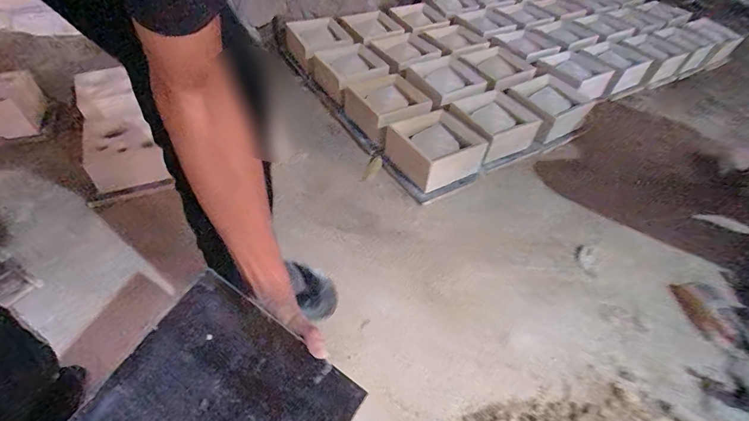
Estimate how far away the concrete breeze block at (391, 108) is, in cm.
111.8
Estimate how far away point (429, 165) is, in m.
0.947
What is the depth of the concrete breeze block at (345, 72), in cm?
124.3
